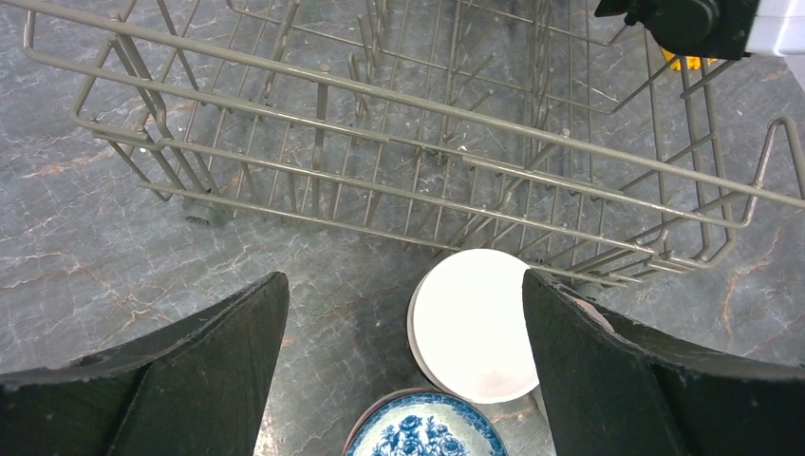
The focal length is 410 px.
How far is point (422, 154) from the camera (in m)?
0.461
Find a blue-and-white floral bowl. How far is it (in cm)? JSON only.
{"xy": [426, 423], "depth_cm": 31.6}
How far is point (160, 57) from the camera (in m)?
0.439
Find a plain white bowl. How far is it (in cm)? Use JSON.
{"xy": [468, 334], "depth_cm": 29.7}
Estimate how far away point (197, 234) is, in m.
0.386
